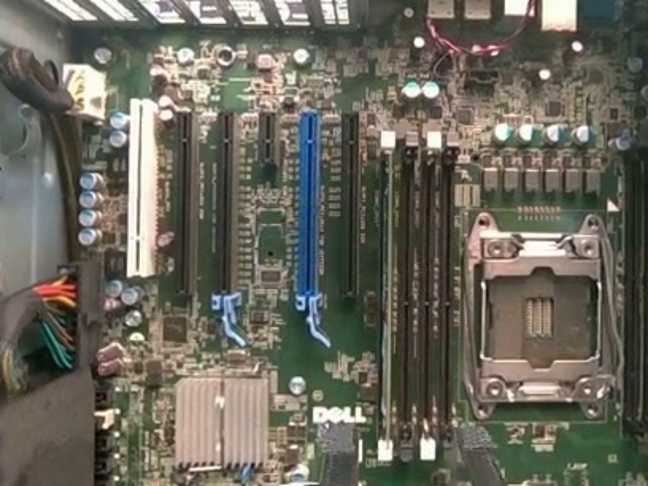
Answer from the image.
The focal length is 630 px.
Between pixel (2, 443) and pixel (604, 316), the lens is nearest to pixel (2, 443).
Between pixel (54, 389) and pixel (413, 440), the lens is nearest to pixel (54, 389).
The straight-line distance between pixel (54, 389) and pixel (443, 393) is 17.8 centimeters.
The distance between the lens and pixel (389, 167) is 29.0 centimeters.
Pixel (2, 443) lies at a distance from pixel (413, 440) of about 18.0 centimeters.
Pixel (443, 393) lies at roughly 31.6 centimeters from the camera.
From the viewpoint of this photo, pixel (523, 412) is 31.7 centimeters away.
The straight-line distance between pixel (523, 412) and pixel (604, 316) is 6.4 centimeters.
